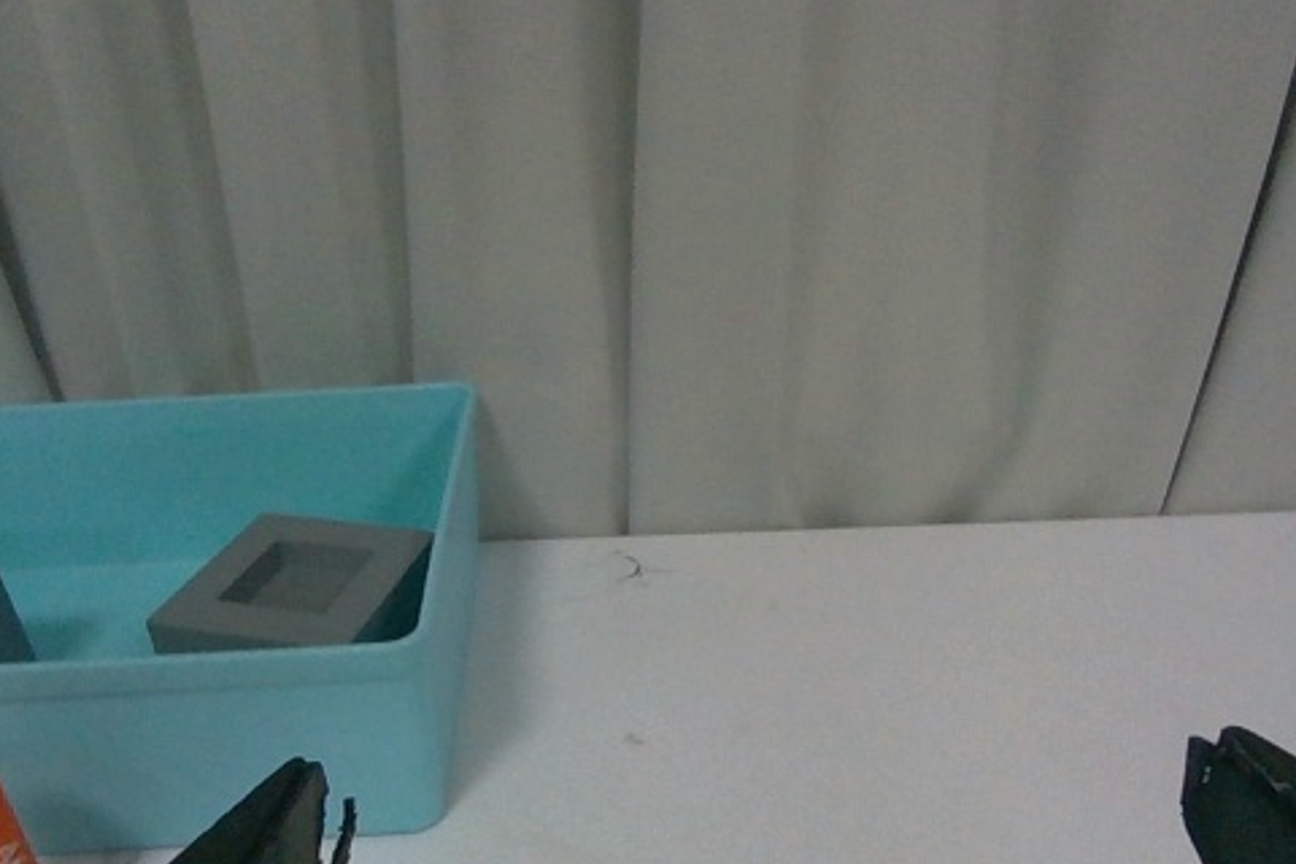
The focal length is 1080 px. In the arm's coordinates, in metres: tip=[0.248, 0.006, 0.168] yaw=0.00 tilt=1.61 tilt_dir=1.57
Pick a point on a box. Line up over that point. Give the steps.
Box: at (400, 679)
Going straight down, the gripper lands: below the image
Error right in the image ≈ -0.096 m
Error up in the image ≈ 0.239 m
Image right, in the arm's axes = (cos(yaw), sin(yaw)) = (cos(0.00), sin(0.00)) = (1.000, 0.000)
Image up, in the arm's axes = (-sin(yaw), cos(yaw)) = (0.000, 1.000)
Move = error right * image right + error up * image up = -0.096 * (1.000, 0.000) + 0.239 * (0.000, 1.000) = (-0.096, 0.239) m
Goal = tip + move = (0.248, 0.006) + (-0.096, 0.239) = (0.152, 0.245) m
Length of the move = sqrt((-0.096)^2 + 0.239^2) = 0.258 m
Lined up before moving (within 0.02 m)? 0.258 >= 0.02, so no
